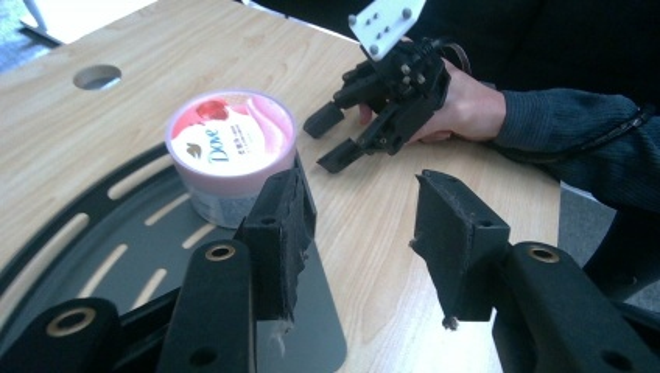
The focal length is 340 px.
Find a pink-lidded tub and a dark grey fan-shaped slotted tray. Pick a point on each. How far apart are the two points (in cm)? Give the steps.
Pink-lidded tub: pixel (229, 139), depth ≈ 24.8 cm
Dark grey fan-shaped slotted tray: pixel (120, 263), depth ≈ 25.5 cm
Offset across the image ≈ 12.7 cm
Depth offset = 25.5 - 24.8 = 0.7 cm
Total distance = sqrt(offset across the image^2 + depth offset^2) = sqrt(12.7^2 + 0.7^2) = 12.7 cm
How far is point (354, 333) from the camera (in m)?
0.243
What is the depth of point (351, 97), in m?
0.333
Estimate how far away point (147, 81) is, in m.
0.390
